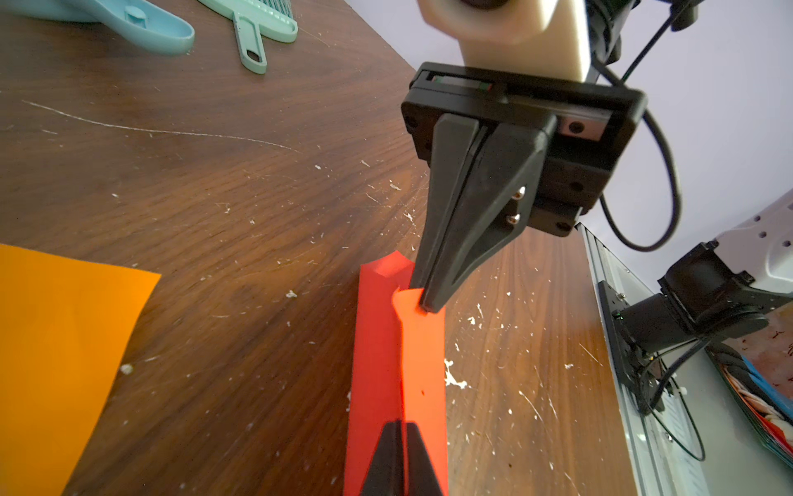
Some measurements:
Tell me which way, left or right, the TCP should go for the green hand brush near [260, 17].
left
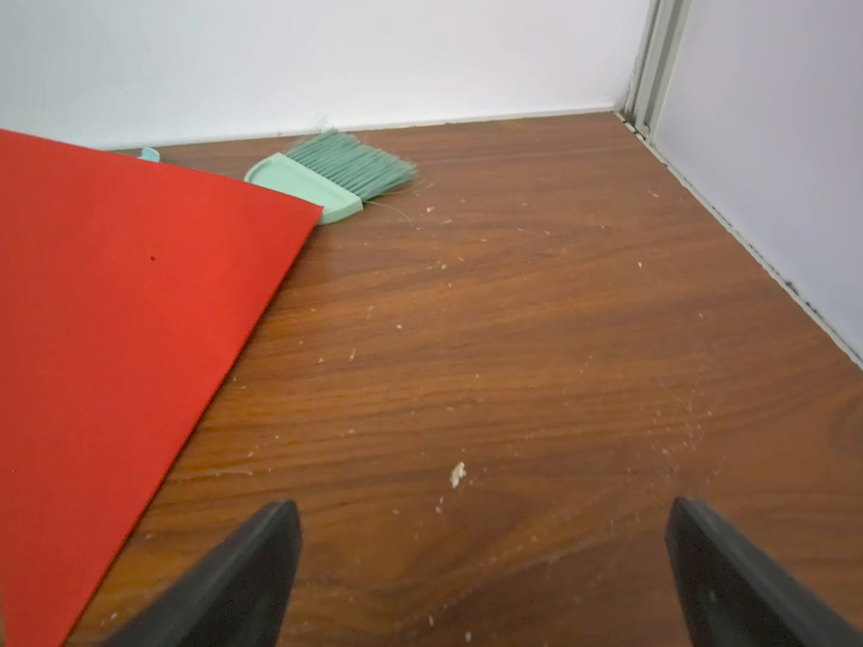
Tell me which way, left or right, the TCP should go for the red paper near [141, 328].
left
